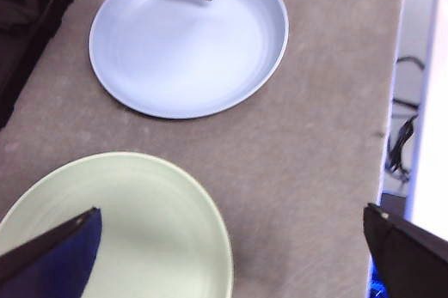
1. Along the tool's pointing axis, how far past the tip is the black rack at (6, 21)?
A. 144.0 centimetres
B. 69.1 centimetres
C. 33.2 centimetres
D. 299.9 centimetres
C
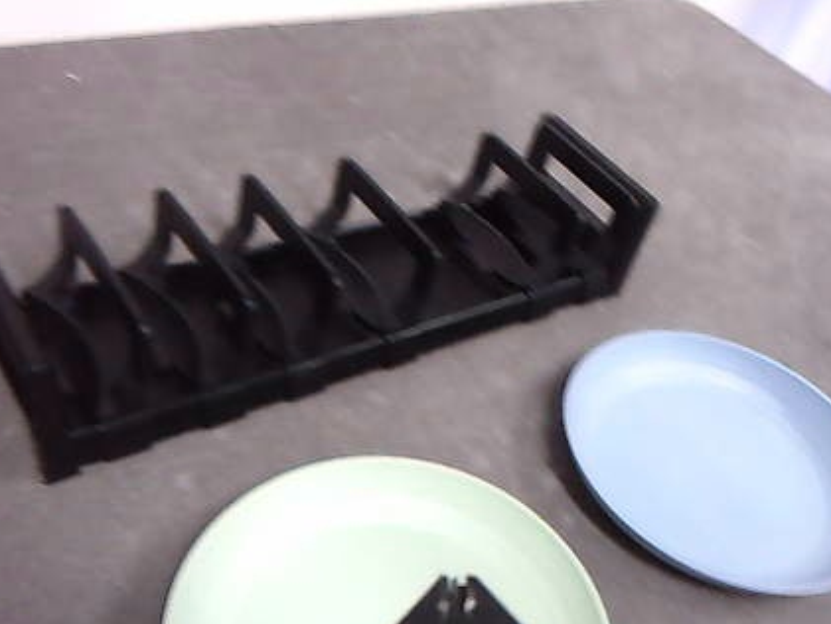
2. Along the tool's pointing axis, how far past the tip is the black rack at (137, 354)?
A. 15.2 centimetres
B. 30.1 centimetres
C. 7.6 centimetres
B
